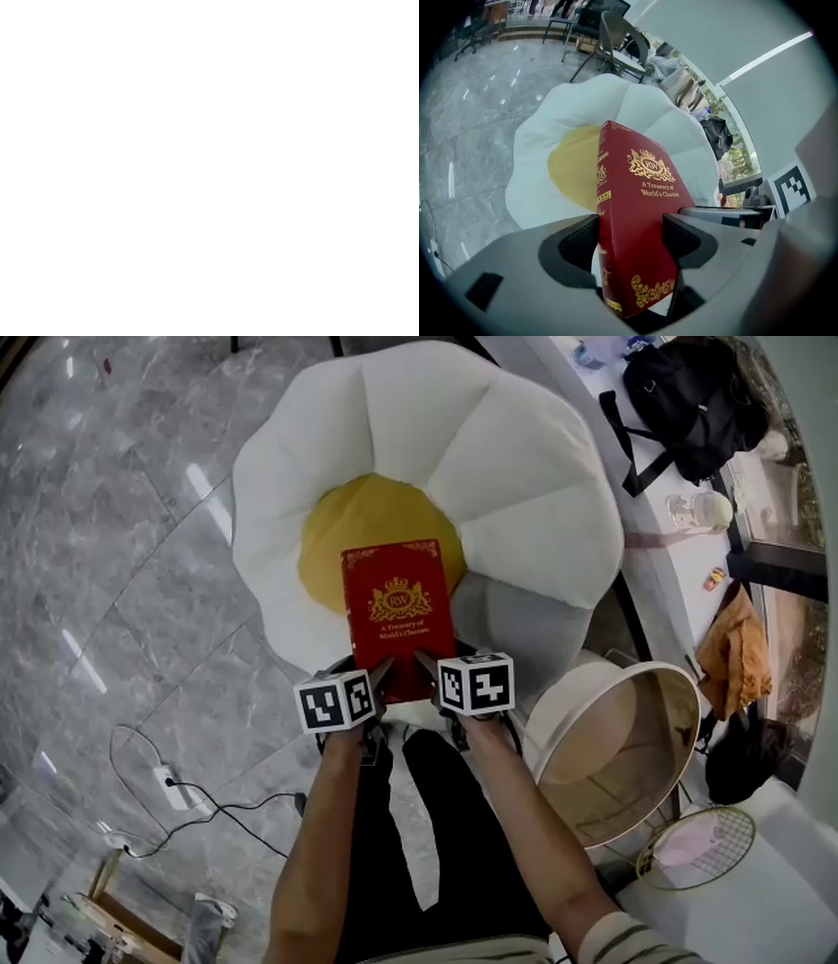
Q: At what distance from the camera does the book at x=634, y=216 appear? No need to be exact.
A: roughly 105 mm
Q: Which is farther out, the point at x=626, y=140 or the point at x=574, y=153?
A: the point at x=574, y=153
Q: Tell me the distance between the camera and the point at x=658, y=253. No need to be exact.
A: roughly 93 mm
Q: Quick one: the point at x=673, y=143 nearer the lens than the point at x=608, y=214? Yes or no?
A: no
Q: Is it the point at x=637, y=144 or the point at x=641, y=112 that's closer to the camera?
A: the point at x=637, y=144
